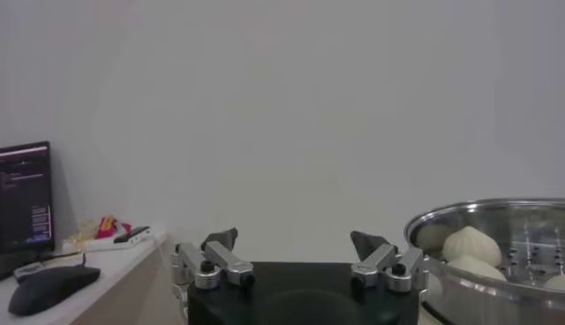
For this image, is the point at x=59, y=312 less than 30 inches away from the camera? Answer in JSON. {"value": true}
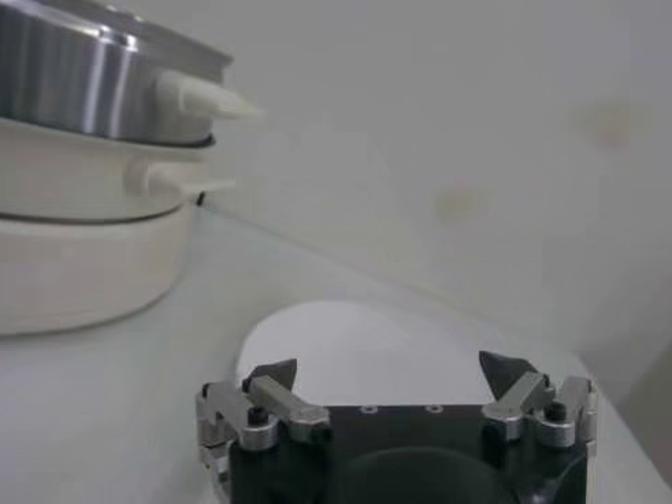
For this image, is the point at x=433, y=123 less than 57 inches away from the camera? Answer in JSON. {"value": true}
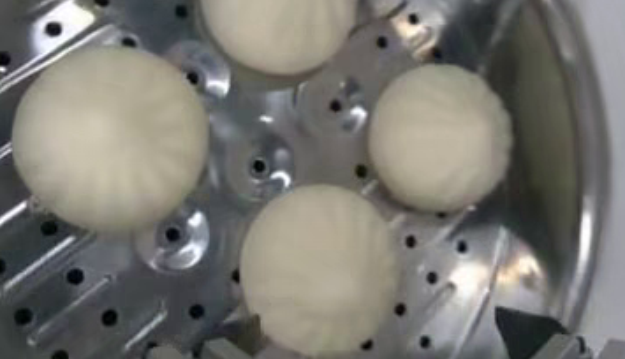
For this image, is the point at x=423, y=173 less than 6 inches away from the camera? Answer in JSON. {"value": false}
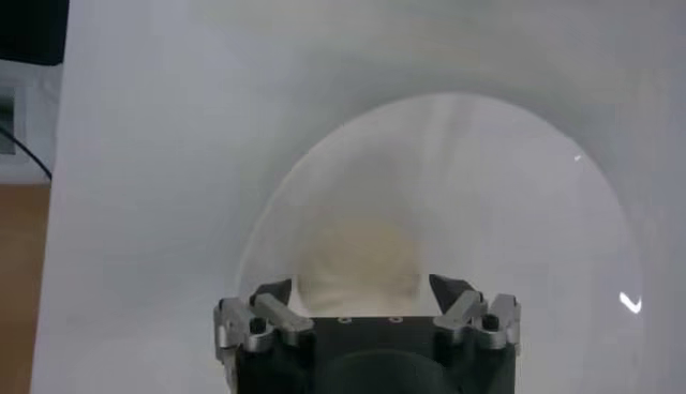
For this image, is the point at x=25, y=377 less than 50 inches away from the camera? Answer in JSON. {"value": true}
